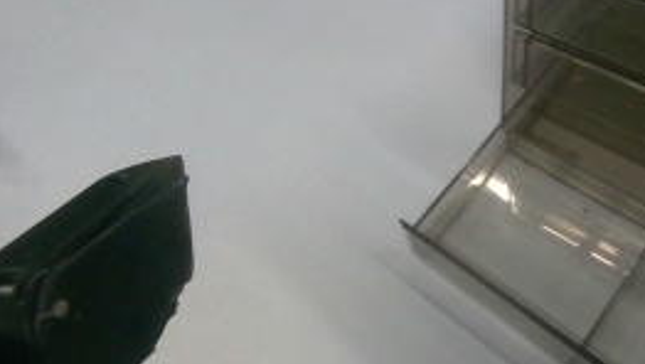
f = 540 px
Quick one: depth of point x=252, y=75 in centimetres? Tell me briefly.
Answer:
Depth: 32.0 centimetres.
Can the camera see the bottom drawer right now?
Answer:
yes
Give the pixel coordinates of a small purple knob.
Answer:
There isn't a small purple knob in this view.
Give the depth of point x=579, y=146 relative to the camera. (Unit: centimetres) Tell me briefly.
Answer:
Looks like 23.5 centimetres.
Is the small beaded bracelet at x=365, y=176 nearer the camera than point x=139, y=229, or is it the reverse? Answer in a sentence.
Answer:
I can't find the small beaded bracelet in this picture.
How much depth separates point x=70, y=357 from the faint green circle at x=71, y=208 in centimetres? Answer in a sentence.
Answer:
I can't see the faint green circle here.
